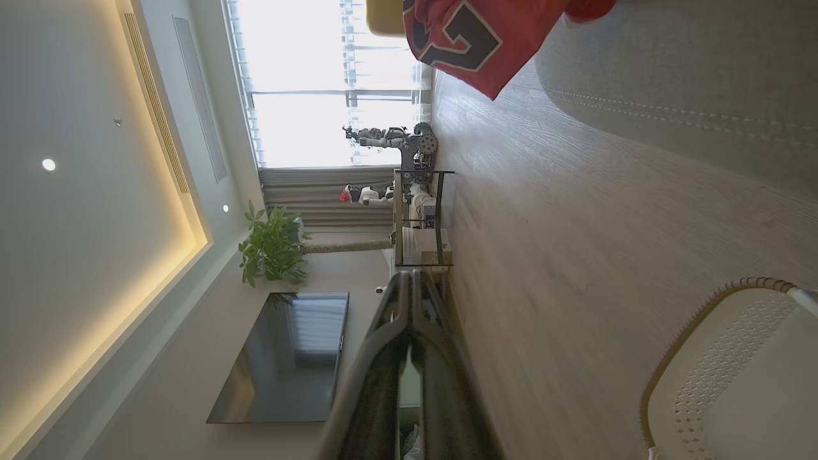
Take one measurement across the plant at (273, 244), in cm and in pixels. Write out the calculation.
True span: about 75.2 cm
Opposite edges: (240, 243), (305, 246)
Apparent span = sqrt((305 - 240)^2 + (246 - 243)^2) = 65 px
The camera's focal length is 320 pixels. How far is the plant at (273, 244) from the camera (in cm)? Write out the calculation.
Depth = focal length * true span / apparent span = 320 * 75.2 / 65 = 370.2 cm
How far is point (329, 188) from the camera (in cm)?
392.8
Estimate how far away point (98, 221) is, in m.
2.263
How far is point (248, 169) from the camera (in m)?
3.809
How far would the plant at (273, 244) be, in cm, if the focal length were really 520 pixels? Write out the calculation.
Depth = focal length * true span / apparent span = 520 * 75.2 / 65 = 601.6 cm
